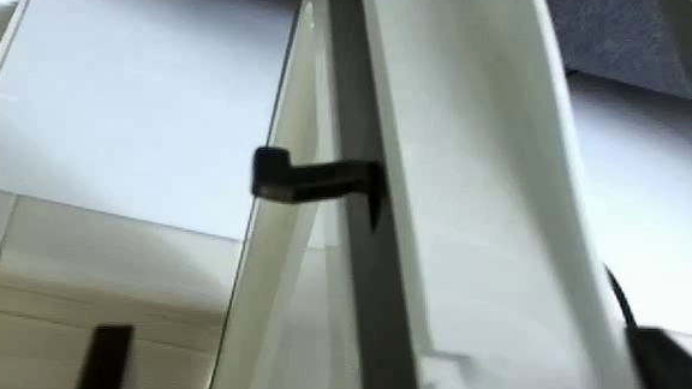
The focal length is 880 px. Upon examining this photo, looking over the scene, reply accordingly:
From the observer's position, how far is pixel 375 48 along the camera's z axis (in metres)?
0.234

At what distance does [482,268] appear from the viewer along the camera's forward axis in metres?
0.172

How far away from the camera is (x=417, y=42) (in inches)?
9.31

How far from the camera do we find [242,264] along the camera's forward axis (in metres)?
0.484

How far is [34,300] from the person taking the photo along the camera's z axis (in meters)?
0.537

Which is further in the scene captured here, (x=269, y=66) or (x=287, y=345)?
(x=269, y=66)

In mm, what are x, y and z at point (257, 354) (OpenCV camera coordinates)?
(-48, 87, 472)

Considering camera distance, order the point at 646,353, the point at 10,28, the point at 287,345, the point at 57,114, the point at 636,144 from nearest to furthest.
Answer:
1. the point at 646,353
2. the point at 287,345
3. the point at 57,114
4. the point at 10,28
5. the point at 636,144

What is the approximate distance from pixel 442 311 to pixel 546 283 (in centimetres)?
2.4

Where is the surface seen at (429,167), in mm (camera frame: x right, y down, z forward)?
(17, -6, 194)

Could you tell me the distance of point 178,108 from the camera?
2.287 ft

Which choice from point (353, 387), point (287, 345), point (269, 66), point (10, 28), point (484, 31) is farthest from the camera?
point (269, 66)

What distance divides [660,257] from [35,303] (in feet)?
1.635

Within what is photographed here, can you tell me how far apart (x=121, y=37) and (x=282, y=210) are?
394 mm

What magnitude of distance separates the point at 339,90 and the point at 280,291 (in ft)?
0.671

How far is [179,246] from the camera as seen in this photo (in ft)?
1.842

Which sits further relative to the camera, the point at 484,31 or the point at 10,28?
the point at 10,28

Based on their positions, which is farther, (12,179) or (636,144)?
(636,144)

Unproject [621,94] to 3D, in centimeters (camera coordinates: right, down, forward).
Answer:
(26.8, -9.7, 94.2)

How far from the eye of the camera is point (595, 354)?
0.162 metres

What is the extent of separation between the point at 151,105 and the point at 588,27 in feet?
1.187

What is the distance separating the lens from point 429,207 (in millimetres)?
183

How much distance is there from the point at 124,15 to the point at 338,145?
59.4 centimetres
